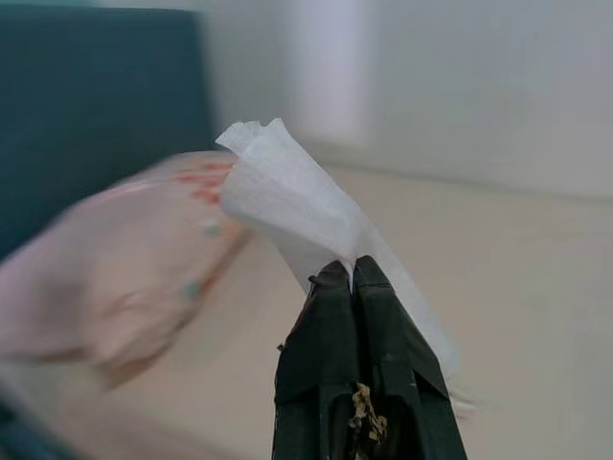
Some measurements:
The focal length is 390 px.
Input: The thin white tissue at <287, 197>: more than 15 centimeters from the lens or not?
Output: No
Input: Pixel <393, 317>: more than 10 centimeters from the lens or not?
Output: No
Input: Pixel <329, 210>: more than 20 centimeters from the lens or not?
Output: No
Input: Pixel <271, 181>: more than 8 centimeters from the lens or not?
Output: Yes
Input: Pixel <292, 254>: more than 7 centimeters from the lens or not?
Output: Yes
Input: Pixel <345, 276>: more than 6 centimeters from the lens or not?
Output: Yes
